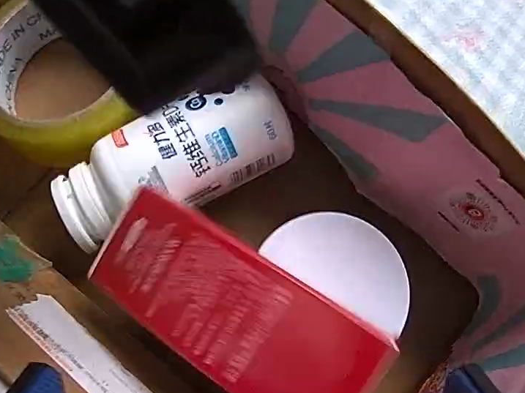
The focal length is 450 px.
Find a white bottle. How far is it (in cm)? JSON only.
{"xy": [203, 146], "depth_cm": 17.5}
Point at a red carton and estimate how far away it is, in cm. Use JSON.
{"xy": [243, 321], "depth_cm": 13.6}
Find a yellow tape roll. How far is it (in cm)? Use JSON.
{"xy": [20, 30], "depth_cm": 18.9}
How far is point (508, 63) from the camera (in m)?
0.247
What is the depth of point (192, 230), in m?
0.141
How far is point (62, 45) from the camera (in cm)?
21.4
